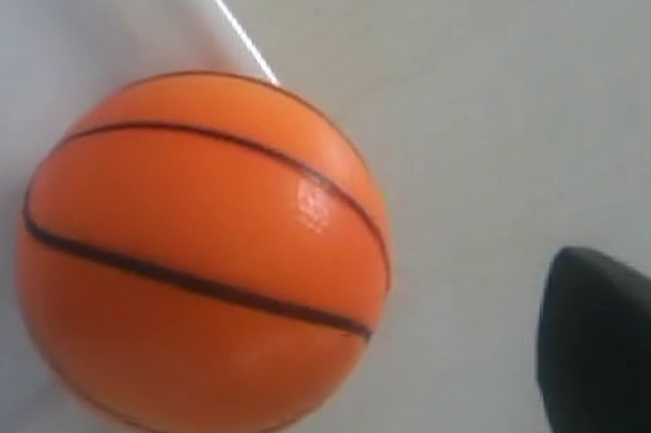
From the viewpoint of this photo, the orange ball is 12 cm away.
